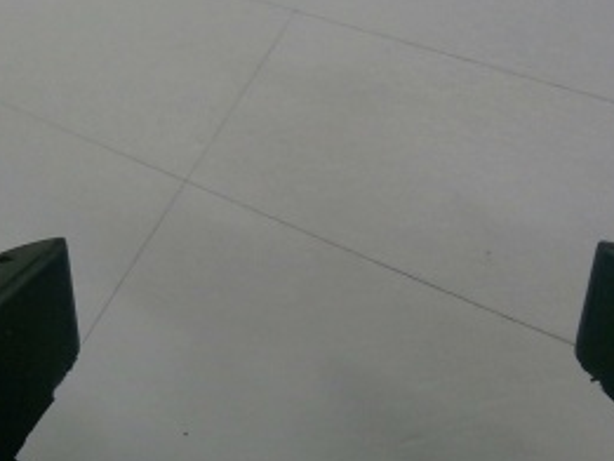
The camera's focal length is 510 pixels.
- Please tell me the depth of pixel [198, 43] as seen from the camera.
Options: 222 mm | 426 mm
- 222 mm
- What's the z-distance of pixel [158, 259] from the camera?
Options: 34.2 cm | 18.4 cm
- 18.4 cm
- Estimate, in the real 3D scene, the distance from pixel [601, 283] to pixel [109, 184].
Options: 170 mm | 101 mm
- 170 mm
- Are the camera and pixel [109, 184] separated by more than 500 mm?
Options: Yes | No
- No
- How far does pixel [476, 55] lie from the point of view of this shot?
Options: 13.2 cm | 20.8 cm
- 20.8 cm
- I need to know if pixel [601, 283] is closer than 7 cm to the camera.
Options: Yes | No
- No
